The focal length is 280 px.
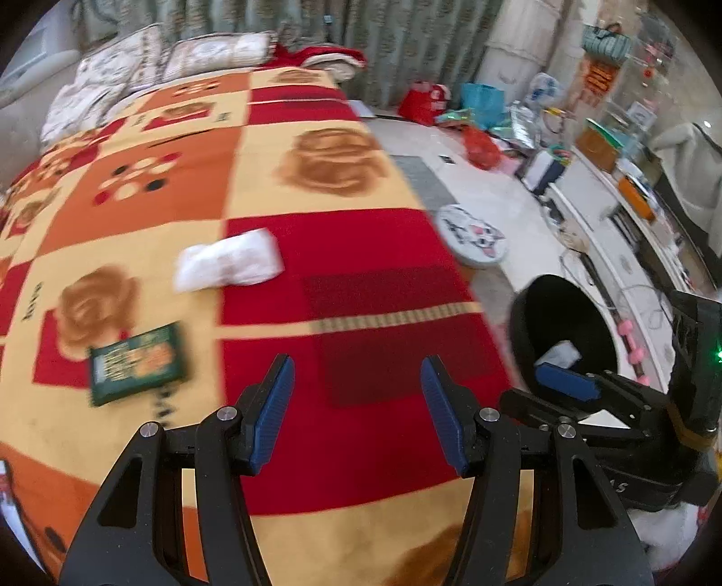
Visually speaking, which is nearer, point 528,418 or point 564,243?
point 528,418

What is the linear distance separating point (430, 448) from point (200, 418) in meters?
0.162

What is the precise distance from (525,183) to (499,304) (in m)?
1.193

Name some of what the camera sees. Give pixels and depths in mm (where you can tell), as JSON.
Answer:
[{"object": "green packet", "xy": [138, 363], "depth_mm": 154}, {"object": "crumpled white tissue", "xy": [230, 264], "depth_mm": 198}, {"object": "low cabinet", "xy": [600, 212]}, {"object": "black bin", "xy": [564, 325], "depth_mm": 354}]

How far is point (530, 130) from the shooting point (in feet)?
4.532

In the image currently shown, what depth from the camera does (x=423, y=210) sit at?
0.317 meters

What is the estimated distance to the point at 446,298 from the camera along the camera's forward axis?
0.246 metres

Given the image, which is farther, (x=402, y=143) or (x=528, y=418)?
(x=402, y=143)

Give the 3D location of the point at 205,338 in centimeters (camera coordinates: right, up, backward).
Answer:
(-11.6, -3.3, -18.7)

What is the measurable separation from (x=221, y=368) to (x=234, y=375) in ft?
0.038

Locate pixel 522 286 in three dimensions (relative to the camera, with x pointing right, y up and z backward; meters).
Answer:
(0.662, 0.032, -0.978)

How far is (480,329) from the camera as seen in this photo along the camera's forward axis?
234 millimetres

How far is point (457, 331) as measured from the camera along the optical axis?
0.751 feet

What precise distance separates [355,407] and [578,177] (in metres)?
1.763

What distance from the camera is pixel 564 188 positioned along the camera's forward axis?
125.5 centimetres

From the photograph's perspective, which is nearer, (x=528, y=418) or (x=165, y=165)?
(x=528, y=418)

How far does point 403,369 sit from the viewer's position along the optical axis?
202 mm

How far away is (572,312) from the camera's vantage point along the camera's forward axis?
1.099 feet
